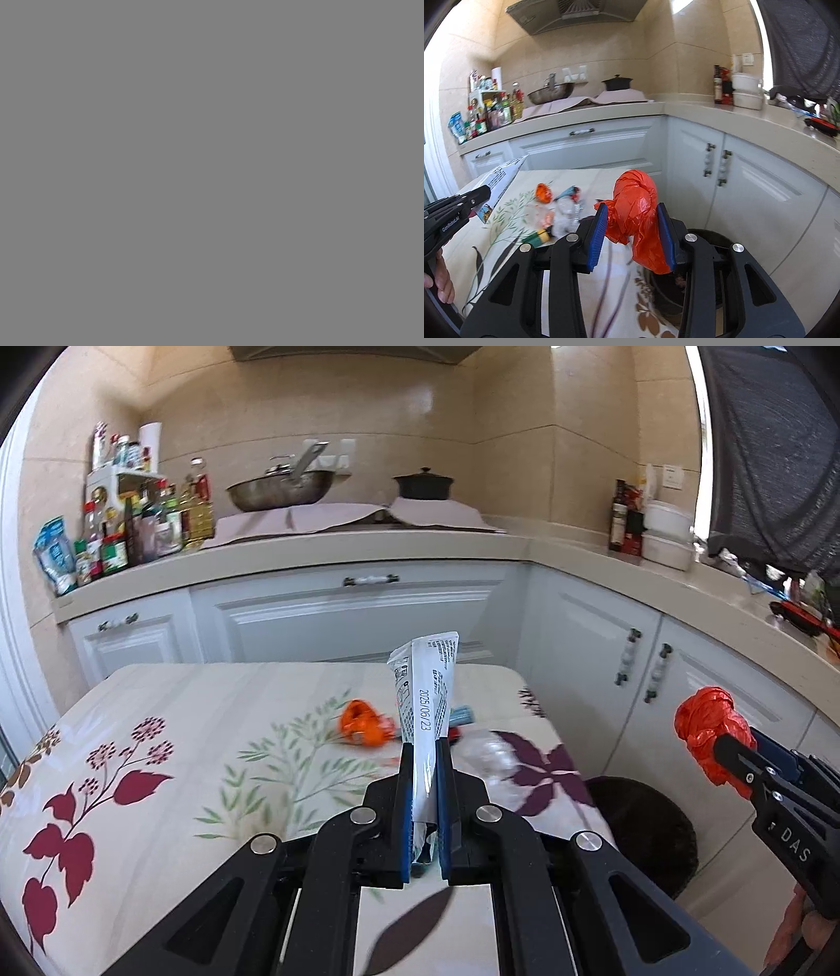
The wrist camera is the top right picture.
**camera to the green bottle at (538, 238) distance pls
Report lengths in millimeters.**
220 millimeters

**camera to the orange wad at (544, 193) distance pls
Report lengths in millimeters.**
333 millimeters

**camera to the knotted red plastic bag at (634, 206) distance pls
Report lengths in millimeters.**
111 millimeters

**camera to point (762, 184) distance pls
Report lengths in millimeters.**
299 millimeters

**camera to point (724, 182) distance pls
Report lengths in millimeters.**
446 millimeters

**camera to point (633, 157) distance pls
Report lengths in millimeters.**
821 millimeters

